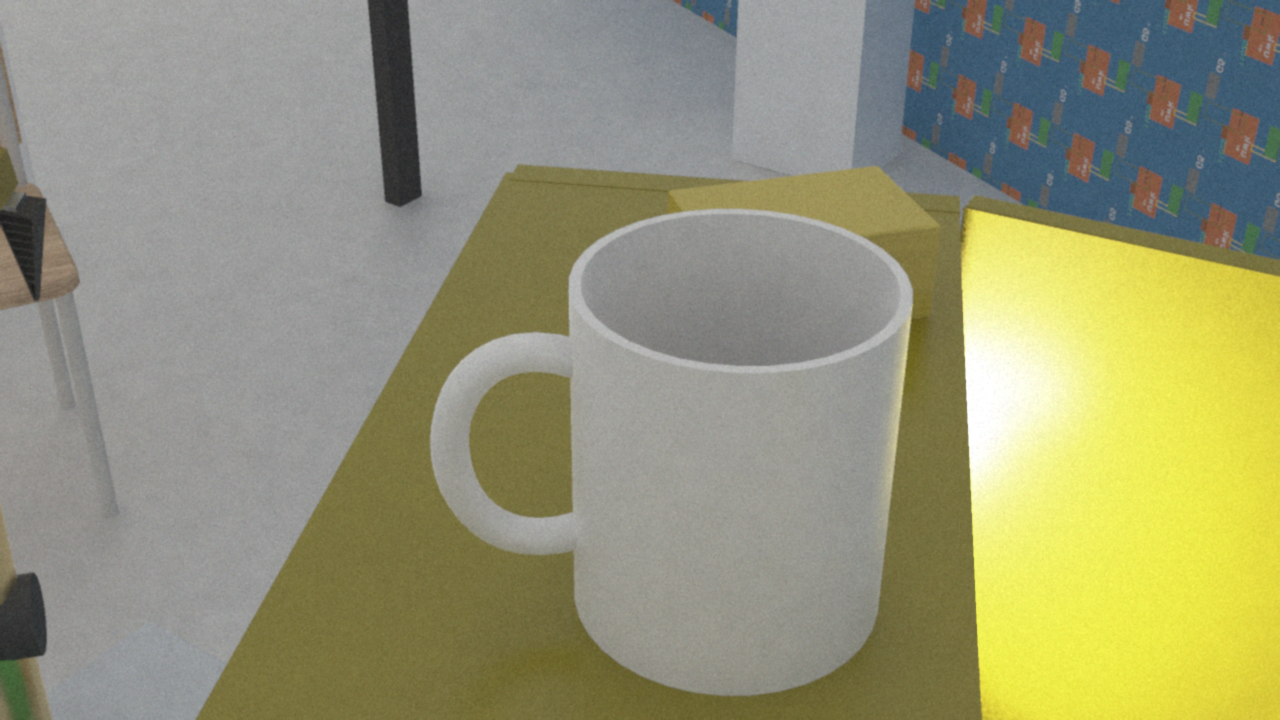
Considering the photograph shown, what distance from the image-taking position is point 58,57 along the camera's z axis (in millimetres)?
4521

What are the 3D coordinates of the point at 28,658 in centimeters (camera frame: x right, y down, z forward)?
(-44.9, 21.9, 112.7)

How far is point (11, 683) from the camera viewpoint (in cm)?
112.0

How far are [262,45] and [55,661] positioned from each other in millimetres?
2717

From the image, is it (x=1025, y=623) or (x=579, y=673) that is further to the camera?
(x=1025, y=623)

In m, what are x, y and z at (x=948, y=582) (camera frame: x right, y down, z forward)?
(0.088, 0.064, 0.438)

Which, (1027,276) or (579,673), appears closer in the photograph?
(579,673)

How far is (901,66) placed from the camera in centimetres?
378.9

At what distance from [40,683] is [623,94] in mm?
3328

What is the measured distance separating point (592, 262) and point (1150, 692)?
0.449m

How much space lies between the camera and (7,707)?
112.8 centimetres

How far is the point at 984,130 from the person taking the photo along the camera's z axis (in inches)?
148.35

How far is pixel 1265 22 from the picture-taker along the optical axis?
2.947 m

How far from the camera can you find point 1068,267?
0.641 m

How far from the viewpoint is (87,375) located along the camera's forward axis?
8.118 ft

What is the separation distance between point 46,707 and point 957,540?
36.01 inches

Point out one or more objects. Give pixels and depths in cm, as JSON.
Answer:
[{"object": "mug", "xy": [713, 461], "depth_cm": 36.0}]

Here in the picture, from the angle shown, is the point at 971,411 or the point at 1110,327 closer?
the point at 1110,327
